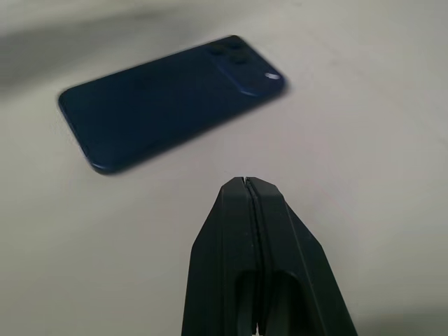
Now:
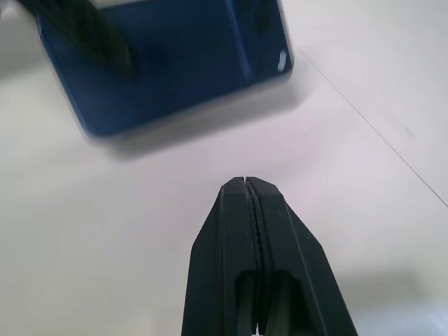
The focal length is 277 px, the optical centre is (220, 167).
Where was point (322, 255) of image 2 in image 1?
on the gripper
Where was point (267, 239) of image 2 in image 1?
on the gripper
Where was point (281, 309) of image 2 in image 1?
on the gripper
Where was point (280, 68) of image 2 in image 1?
moved
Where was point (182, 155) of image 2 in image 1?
hidden
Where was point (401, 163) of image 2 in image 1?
out of view
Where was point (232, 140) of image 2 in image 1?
[290, 178]
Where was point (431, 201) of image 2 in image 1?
out of view
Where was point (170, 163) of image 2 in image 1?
hidden
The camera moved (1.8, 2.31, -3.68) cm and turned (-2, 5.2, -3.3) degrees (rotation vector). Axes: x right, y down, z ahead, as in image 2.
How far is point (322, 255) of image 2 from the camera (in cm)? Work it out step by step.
In image 1: it moves with the camera, so can't triangulate
Depth by eye ≈ 6.4 cm
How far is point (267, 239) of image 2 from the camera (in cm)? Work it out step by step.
In image 1: it moves with the camera, so can't triangulate
Depth by eye ≈ 6.4 cm
